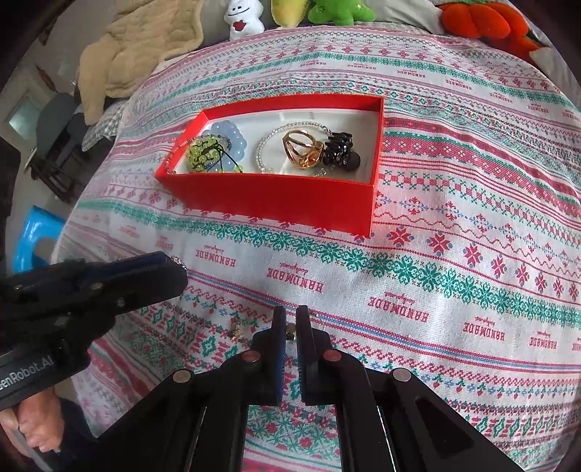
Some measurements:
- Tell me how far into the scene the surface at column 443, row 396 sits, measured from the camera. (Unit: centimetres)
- Close to 9.8 cm.
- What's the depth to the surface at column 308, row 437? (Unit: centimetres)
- Depth: 9.7 cm.
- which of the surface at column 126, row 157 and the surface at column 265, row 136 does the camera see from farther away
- Looks like the surface at column 126, row 157.
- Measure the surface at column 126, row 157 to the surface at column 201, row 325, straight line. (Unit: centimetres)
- It's about 33.9 cm.
